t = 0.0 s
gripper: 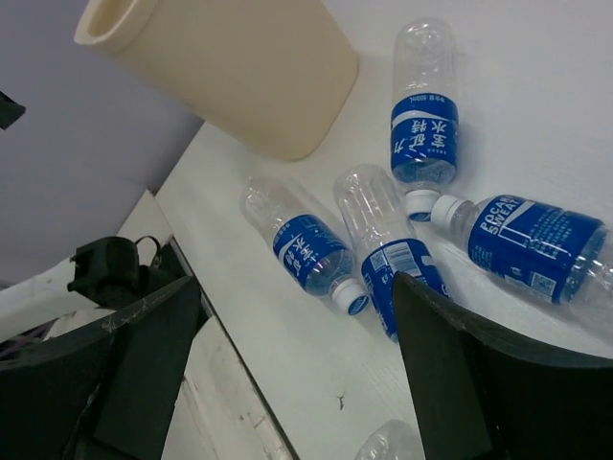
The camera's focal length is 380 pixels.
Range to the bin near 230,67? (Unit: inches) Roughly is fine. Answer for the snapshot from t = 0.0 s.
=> 15in.
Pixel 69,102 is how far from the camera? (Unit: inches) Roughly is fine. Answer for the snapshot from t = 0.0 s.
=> 25in.
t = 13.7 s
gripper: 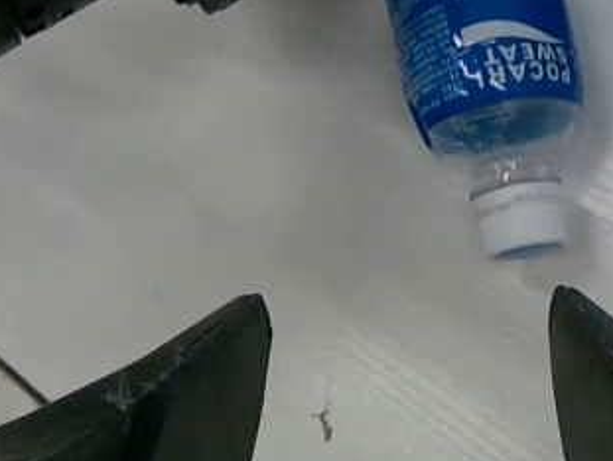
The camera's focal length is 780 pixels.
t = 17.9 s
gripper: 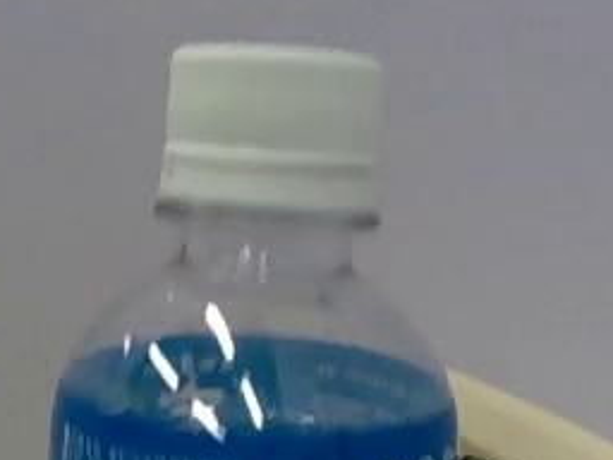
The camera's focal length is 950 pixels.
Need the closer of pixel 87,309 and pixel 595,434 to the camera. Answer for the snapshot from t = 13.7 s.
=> Pixel 595,434.
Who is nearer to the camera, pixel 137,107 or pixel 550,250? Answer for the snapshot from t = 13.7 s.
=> Pixel 550,250.
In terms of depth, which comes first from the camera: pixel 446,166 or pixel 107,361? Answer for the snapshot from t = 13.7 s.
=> Pixel 446,166.
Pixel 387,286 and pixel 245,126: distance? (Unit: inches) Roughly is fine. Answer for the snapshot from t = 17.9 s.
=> 12in.
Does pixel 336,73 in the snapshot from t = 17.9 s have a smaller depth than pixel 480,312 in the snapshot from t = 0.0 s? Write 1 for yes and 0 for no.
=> 1
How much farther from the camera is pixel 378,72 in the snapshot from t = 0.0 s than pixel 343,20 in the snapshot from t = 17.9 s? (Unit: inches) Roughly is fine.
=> 3in.
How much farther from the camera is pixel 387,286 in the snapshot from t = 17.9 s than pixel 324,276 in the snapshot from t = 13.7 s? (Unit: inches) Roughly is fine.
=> 4in.
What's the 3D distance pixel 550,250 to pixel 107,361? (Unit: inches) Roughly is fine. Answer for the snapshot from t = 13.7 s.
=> 8in.
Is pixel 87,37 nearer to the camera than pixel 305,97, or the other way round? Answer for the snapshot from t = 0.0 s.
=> Pixel 87,37.
